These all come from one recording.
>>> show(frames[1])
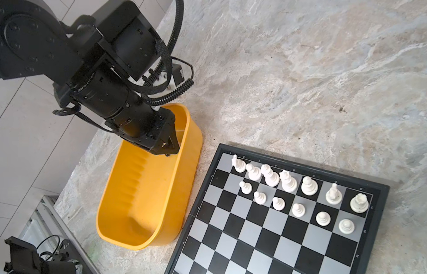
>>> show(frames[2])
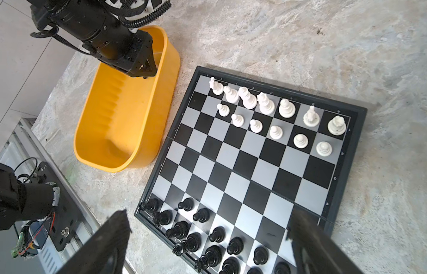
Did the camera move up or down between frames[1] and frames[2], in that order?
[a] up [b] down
b
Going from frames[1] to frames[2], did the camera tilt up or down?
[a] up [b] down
b
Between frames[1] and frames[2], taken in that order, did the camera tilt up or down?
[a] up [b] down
b
